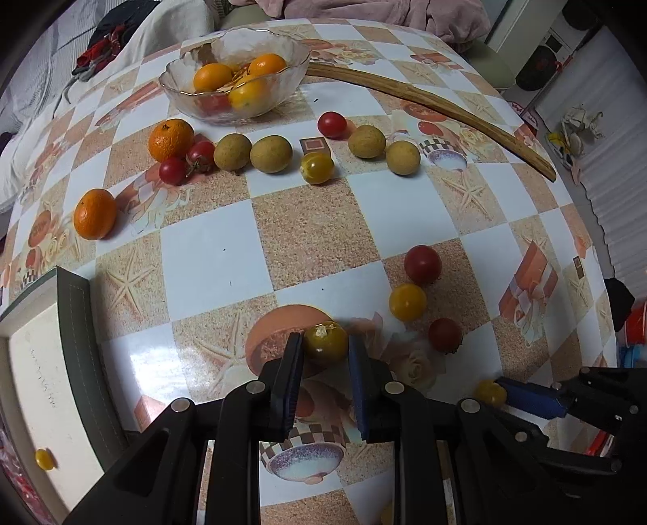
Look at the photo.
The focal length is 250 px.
Estimate the true distance between point <490, 334> and point <437, 280>.
=> 2.3 inches
Depth reading at point <165, 278>?
=> 5.2 inches
From this vantage point, how far off is point <112, 259>?
=> 5.1 inches
Is the camera more than 13 inches away from point <490, 334>?
=> No
